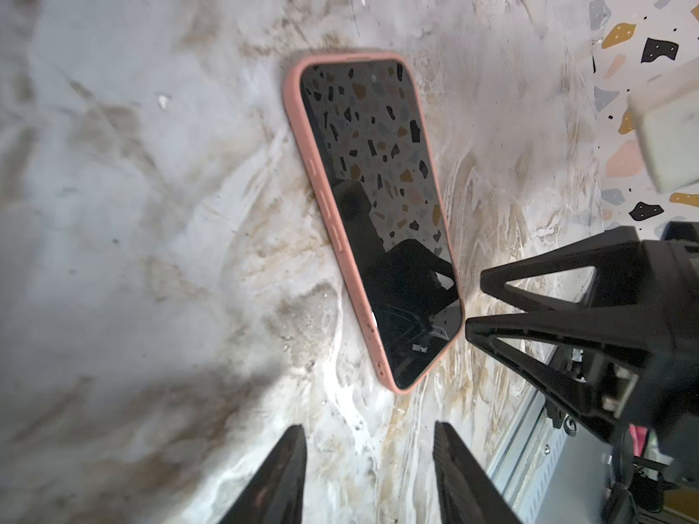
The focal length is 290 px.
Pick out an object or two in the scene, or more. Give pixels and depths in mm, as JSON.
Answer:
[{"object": "glossy black phone", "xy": [379, 190], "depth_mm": 142}]

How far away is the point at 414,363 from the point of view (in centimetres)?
15.5

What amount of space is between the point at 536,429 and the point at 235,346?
32.6cm

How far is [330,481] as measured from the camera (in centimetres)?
13.3

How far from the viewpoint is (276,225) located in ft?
0.391

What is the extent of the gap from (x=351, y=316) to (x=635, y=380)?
117 millimetres

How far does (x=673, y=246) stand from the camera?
13.1 cm

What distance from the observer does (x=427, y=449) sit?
0.581 ft

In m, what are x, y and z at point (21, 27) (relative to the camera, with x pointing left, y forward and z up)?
(0.079, 0.081, 0.053)

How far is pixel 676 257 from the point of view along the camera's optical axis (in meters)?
0.125

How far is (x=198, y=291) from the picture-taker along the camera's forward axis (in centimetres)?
10.2

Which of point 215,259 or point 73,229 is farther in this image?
point 215,259

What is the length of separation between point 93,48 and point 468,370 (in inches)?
9.22

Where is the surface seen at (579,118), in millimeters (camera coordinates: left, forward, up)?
(-313, 386, 182)

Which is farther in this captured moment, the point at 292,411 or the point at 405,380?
the point at 405,380

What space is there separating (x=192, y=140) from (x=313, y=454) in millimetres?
124

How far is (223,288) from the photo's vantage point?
10.7cm

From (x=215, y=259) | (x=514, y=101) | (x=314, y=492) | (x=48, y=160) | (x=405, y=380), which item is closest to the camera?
(x=48, y=160)
